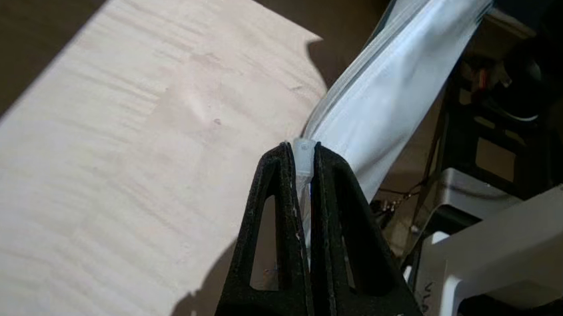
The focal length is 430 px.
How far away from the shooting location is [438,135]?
0.565 metres

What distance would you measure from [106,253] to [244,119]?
0.138 metres

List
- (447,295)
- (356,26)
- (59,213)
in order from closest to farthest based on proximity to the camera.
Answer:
(59,213) → (447,295) → (356,26)

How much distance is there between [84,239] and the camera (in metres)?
0.258

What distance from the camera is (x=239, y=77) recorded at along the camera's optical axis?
0.345 metres

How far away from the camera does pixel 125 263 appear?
0.853 feet

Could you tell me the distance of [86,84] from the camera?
0.989ft

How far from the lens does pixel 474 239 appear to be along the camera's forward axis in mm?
383

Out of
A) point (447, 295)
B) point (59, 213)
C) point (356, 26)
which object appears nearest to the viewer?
point (59, 213)

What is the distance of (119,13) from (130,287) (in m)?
0.208

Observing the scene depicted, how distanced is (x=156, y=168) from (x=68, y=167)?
56mm

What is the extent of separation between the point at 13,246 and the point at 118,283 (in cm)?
6.3

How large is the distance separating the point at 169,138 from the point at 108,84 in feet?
0.192

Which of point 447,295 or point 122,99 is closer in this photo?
point 122,99

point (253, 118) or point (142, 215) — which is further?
point (253, 118)

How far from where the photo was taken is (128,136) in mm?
298

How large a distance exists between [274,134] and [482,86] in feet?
1.188

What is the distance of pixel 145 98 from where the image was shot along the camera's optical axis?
31.1 centimetres

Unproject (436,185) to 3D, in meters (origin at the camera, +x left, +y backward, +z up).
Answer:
(-0.176, -0.501, -0.032)

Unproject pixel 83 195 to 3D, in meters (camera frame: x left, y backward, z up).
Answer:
(0.127, -0.271, -0.024)

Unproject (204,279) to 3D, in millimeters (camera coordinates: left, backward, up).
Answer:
(49, -269, -77)

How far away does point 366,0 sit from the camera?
1732 mm

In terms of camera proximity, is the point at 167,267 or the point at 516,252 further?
the point at 516,252
